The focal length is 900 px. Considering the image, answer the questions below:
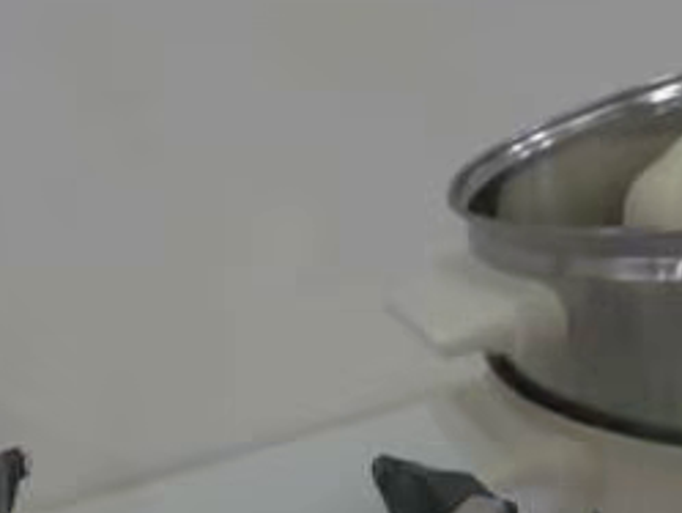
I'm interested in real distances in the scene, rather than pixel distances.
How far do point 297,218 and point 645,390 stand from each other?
0.41 m

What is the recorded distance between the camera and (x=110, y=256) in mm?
689

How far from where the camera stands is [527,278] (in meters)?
0.34

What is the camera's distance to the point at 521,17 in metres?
0.69

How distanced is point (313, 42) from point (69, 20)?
0.598 ft

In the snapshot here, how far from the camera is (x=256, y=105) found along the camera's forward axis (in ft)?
2.23

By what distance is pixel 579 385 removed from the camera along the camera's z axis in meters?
0.34

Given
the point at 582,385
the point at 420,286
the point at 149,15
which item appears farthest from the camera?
the point at 149,15

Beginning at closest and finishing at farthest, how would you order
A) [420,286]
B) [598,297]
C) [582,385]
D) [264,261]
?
[598,297] → [582,385] → [420,286] → [264,261]

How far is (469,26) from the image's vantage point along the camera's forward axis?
684 millimetres

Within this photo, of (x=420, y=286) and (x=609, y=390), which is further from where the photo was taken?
(x=420, y=286)

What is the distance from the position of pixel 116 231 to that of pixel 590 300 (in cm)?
44.7

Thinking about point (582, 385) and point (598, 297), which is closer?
point (598, 297)

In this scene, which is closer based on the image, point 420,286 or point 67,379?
point 420,286

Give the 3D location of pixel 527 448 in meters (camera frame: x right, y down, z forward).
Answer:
(0.070, 0.074, 0.370)

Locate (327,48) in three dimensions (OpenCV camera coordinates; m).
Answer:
(-0.012, -0.154, 0.675)

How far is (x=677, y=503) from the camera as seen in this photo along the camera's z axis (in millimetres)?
332

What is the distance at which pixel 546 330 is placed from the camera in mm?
334

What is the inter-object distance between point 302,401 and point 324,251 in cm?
12.5

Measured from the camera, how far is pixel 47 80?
0.65 m

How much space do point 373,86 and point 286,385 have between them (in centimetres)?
24.3

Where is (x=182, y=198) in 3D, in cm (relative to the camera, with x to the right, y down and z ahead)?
(-12.3, -4.4, 68.6)

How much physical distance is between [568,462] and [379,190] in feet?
1.22
